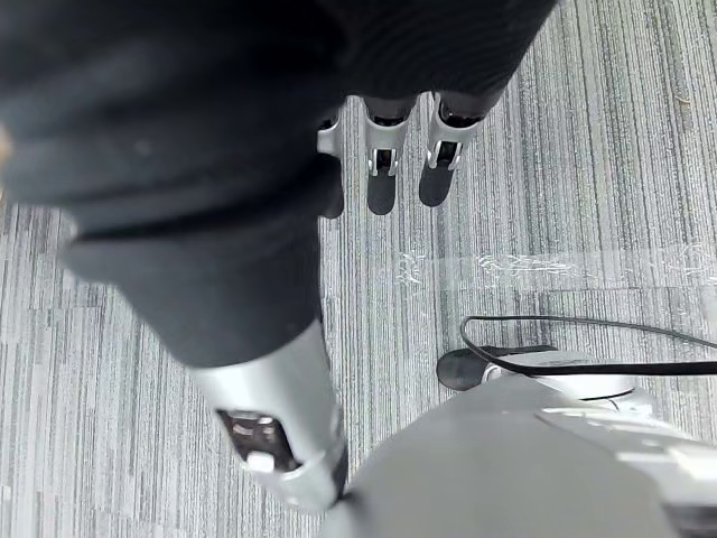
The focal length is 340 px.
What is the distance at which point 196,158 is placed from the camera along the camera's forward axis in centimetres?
4.2

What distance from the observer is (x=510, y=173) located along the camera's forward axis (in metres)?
0.585

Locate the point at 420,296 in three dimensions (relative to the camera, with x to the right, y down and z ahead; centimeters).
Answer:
(13.1, 2.5, 61.4)

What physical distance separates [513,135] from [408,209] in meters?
0.216

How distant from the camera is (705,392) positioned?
477 millimetres

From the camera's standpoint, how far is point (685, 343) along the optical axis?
1.609 feet

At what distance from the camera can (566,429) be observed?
15.0 cm

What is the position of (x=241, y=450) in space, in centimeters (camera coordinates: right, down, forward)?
(-2.2, 3.5, 7.1)

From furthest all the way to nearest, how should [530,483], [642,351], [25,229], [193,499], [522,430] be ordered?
[25,229] → [193,499] → [642,351] → [522,430] → [530,483]

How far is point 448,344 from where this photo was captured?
591 millimetres

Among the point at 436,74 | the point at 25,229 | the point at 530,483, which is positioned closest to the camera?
the point at 436,74

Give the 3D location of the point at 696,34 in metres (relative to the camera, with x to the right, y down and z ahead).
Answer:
(0.556, -0.397, 0.514)

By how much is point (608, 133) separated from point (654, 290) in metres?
0.257

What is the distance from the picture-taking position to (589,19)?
1.854 ft

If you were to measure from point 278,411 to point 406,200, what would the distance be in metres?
0.615

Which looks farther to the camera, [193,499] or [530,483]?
[193,499]

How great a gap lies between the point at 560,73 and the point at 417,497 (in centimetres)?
71.4

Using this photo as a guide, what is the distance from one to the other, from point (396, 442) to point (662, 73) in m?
0.736

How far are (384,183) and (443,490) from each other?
0.148m

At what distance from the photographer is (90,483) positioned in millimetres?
846

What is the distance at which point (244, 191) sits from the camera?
0.155ft

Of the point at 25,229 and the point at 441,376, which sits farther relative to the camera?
the point at 25,229

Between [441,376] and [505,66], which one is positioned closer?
[505,66]
